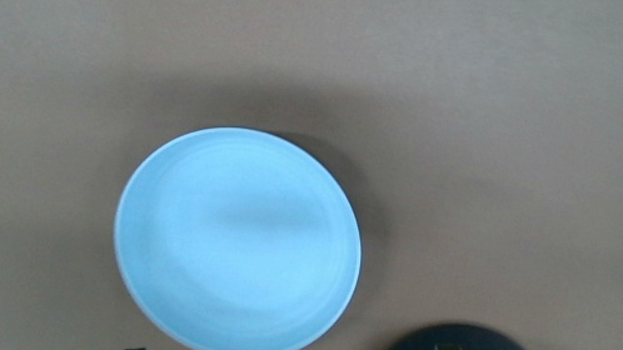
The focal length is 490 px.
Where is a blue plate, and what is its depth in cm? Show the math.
Location: (239, 240)
Endpoints: (115, 243), (359, 243)
Span in pixels = 359 - 115 = 244 px
Physical span ≈ 19.9 cm
Depth = focal length * physical span / span in pixels = 490 * 19.9 / 244 = 40.0 cm
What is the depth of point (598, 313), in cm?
39.2
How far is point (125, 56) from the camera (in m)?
0.39
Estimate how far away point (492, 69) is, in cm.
36.2
